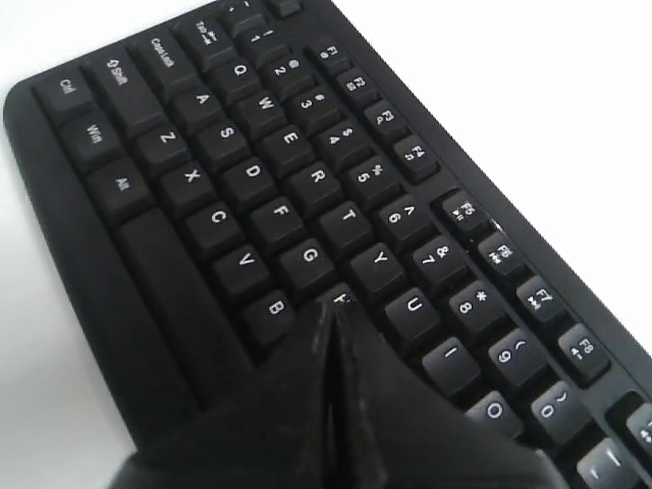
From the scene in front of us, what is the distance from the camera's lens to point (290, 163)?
18.2 centimetres

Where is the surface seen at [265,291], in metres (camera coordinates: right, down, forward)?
(-0.020, 0.022, 0.163)

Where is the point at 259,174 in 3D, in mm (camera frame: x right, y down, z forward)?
(-24, -18, 179)

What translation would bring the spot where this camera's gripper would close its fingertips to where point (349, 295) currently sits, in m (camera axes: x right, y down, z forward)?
(0.006, -0.010, 0.043)

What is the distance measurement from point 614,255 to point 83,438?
0.202 meters

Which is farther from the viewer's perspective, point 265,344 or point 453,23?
point 453,23

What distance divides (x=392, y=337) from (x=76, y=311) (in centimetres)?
10.3

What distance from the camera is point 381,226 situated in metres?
0.175

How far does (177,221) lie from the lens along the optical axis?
0.568 feet

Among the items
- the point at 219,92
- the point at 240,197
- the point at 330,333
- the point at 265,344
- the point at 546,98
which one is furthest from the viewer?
the point at 546,98

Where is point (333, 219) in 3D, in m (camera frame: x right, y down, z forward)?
(0.003, -0.001, 0.173)

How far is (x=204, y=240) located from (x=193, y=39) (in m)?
0.089

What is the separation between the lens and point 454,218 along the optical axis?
0.176m

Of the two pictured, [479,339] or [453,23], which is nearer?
[479,339]

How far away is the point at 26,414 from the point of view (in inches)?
6.31

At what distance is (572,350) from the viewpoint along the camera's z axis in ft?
0.516

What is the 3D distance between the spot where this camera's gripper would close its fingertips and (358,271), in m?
0.050

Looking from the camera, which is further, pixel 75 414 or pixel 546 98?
pixel 546 98

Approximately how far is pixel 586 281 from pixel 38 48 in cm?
24.8

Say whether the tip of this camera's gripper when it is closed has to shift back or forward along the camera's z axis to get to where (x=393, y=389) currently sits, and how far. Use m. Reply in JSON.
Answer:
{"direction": "back", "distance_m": 0.044}

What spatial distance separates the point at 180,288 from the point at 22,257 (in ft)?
0.216

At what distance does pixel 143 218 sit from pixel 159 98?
51 millimetres

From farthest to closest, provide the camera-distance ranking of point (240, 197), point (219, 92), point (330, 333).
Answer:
point (219, 92)
point (240, 197)
point (330, 333)

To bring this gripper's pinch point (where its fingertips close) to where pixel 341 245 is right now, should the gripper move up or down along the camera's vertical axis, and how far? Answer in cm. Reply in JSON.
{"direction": "up", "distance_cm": 2.6}

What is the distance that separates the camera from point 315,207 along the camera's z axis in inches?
6.91

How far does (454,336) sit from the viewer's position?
16.0 centimetres

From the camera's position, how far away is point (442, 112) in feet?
0.743
